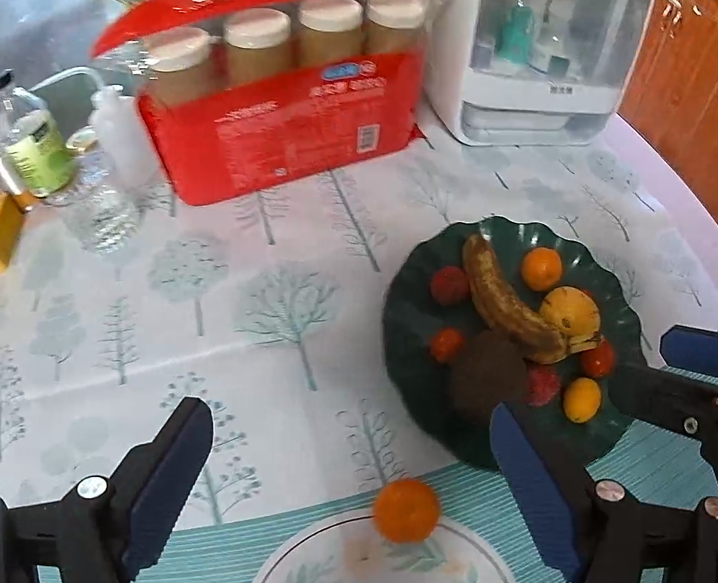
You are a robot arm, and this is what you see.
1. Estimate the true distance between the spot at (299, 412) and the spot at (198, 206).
The real-world distance between the spot at (299, 412) and the spot at (198, 206) is approximately 25.9 cm.
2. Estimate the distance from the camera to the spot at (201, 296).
In camera coordinates, the spot at (201, 296) has a depth of 36.7 cm.
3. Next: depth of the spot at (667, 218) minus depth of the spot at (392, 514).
The depth of the spot at (667, 218) minus the depth of the spot at (392, 514) comes out to 19.4 cm.
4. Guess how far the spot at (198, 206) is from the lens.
In camera coordinates, the spot at (198, 206) has a depth of 43.0 cm.
